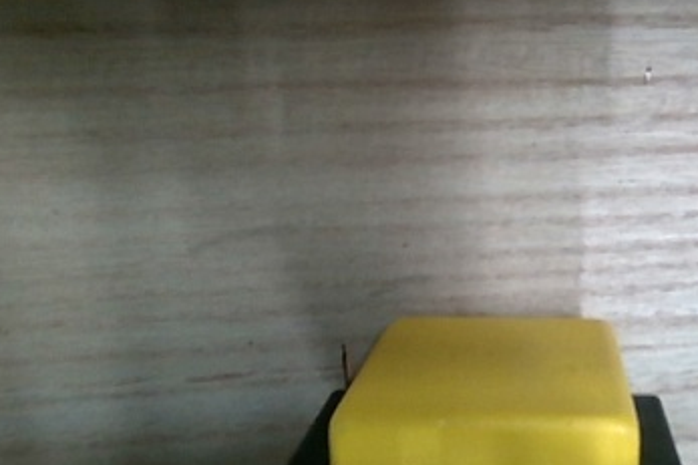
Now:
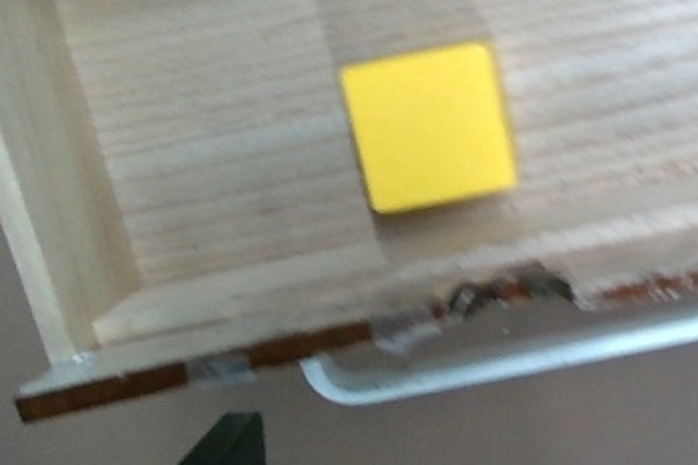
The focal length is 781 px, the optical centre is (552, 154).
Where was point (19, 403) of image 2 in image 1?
out of view
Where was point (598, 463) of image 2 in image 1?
out of view
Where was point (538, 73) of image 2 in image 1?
[633, 363]
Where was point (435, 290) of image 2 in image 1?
out of view
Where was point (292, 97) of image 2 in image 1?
[225, 354]
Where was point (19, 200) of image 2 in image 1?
out of view
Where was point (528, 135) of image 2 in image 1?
hidden
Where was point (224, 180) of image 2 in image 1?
out of view
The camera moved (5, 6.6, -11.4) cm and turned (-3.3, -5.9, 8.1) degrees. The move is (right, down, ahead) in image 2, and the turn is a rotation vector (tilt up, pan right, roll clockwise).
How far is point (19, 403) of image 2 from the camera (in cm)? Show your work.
In image 1: out of view, so can't triangulate
Depth by eye: about 24.7 cm
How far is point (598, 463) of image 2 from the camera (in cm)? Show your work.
In image 1: out of view, so can't triangulate
Depth by eye: about 44.6 cm
